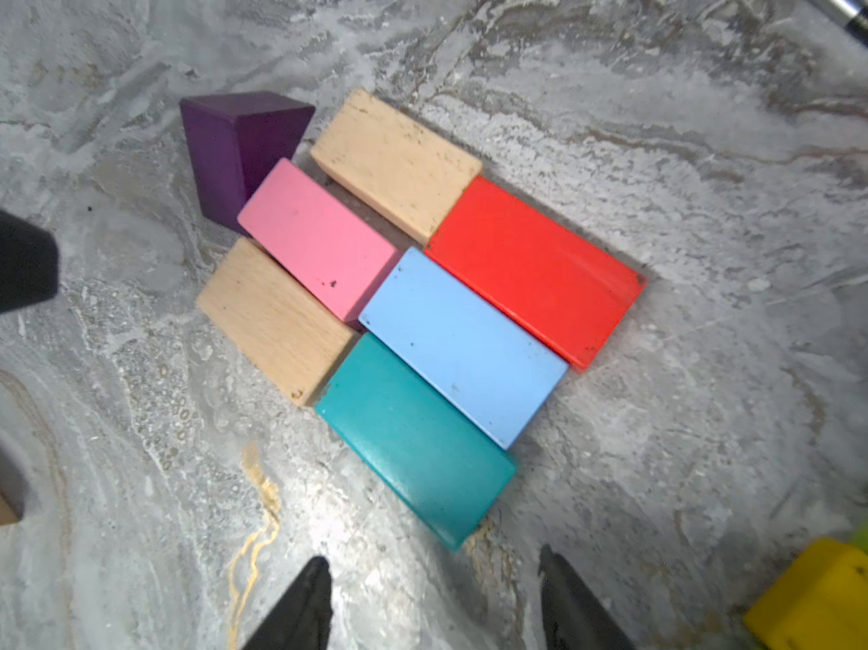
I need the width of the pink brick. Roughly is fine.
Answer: 3 centimeters
